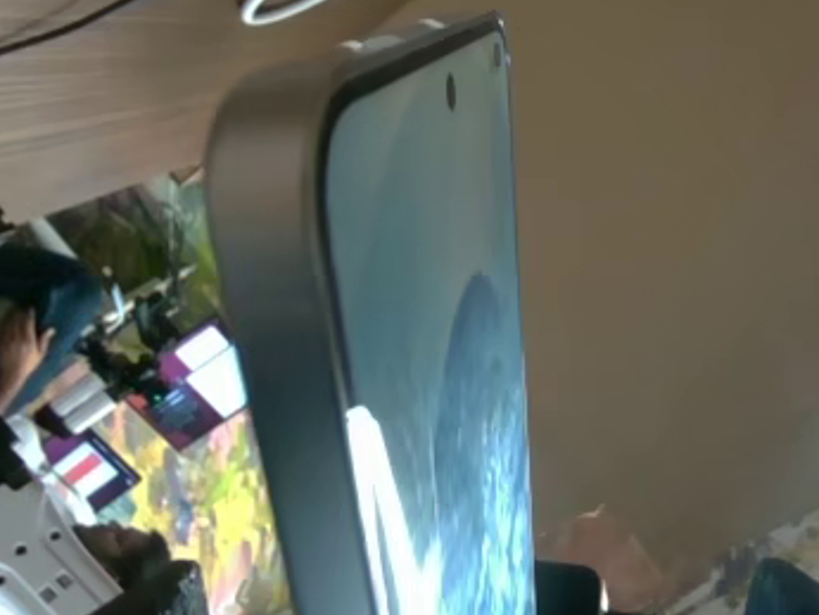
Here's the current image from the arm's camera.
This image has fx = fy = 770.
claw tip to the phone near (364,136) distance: 6.3 centimeters
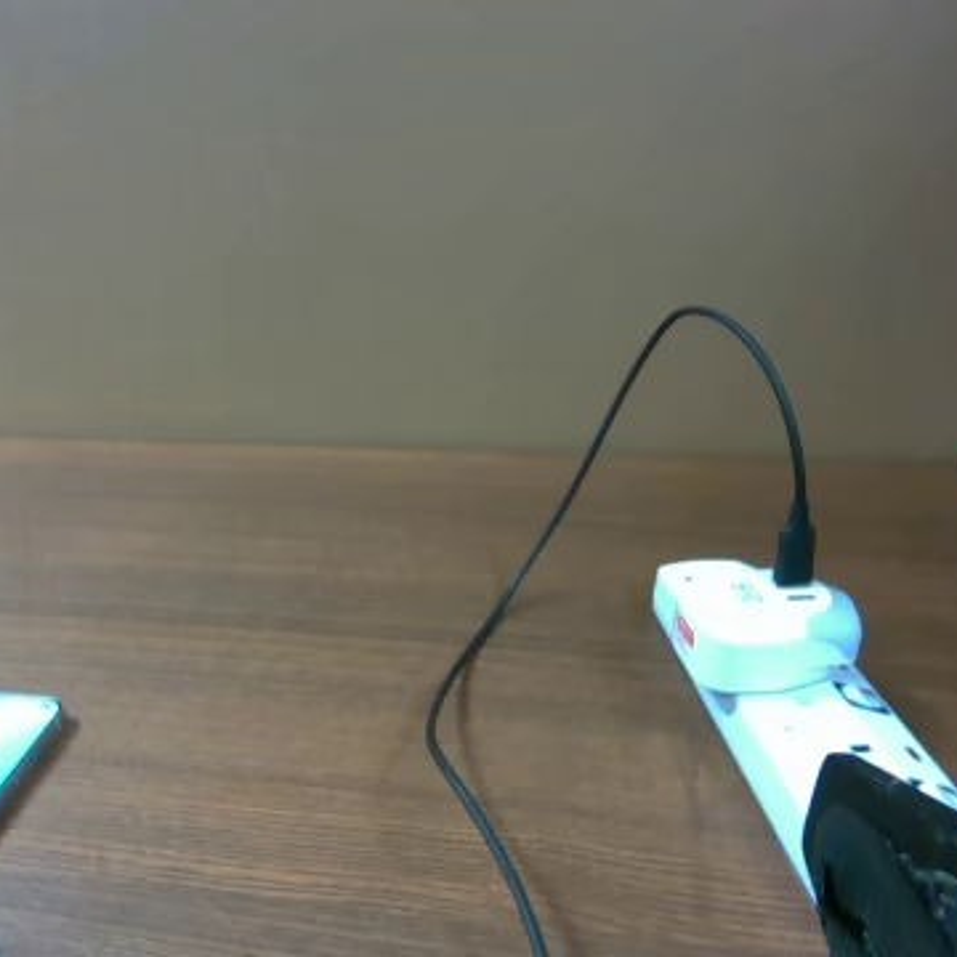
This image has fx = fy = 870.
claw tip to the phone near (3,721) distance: 32.8 centimeters
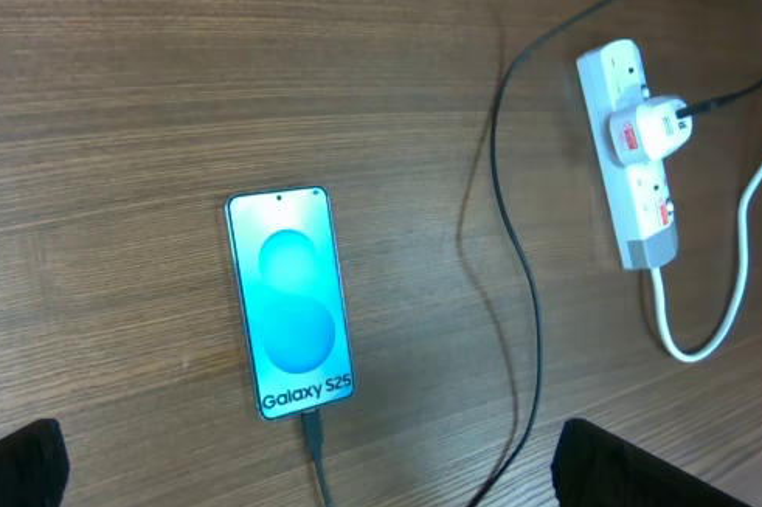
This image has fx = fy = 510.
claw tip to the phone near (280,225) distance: 23.9 centimeters
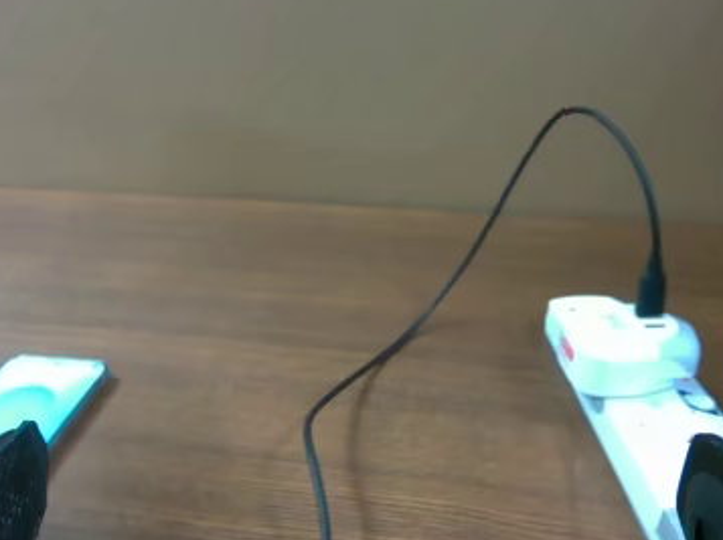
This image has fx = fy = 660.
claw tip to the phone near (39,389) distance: 35.1 centimeters
